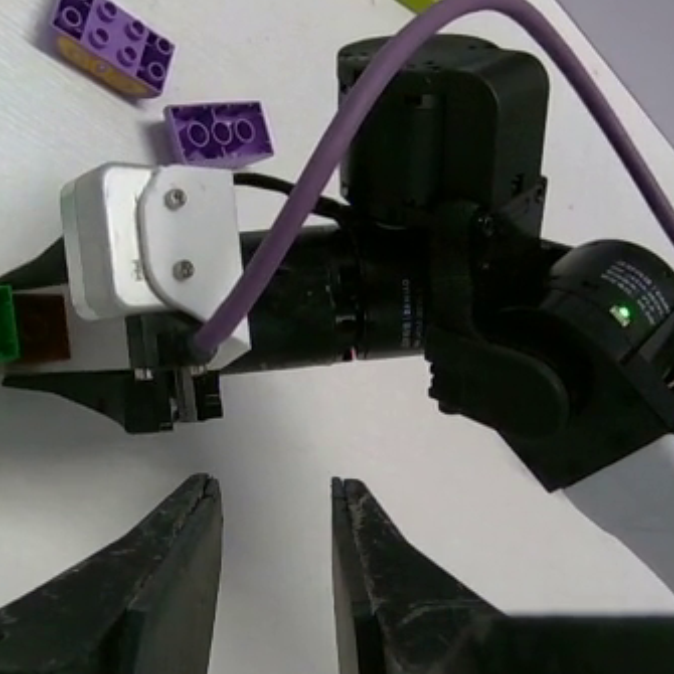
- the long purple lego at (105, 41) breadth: 4cm
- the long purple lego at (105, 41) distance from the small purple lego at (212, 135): 7cm
